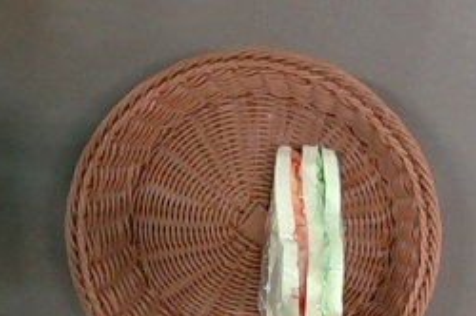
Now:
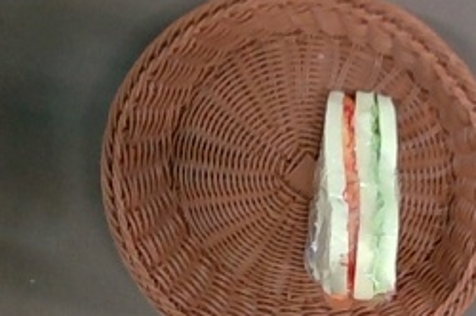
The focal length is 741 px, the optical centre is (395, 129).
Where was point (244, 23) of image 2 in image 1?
[200, 87]
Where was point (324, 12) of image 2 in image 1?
[272, 74]
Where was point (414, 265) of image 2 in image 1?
[359, 306]
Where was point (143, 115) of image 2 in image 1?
[106, 173]
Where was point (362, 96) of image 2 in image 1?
[308, 149]
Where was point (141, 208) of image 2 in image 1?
[103, 261]
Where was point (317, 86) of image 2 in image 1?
[266, 143]
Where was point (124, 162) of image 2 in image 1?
[88, 217]
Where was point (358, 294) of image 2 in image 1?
out of view
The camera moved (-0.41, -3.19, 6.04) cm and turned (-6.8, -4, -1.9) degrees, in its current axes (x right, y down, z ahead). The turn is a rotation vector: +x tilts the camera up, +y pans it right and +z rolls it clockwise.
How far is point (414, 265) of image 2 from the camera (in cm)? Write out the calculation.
Same point in image 1: (359, 306)
Lens distortion: small
With the camera's turn undone = (359, 306) rotated by (6.8, 4, 1.9) degrees = (407, 215)
Shift in y = 215 - 265 = -50 px
Pixels from centre = 215 - 129 = 86 px
Depth = (focal length × move down - pixels from centre × move ahead) / shift = (741 × (-3.19) - 86 × 6.04) / (-50) = (-2363.79 - 519.44) / (-50) = -2883.23 / (-50) = 57.7 cm
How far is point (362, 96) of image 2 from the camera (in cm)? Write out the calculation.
Same point in image 1: (308, 149)
Lens distortion: small
With the camera's turn undone = (308, 149) rotated by (6.8, 4, 1.9) degrees = (361, 59)
Shift in y = 59 - 96 = -37 px
Pixels from centre = 59 - 129 = -70 px
Depth = (focal length × move down - pixels from centre × move ahead) / shift = (741 × (-3.19) - (-70) × 6.04) / (-37) = (-2363.79 - (-422.8)) / (-37) = -1940.99 / (-37) = 52.5 cm
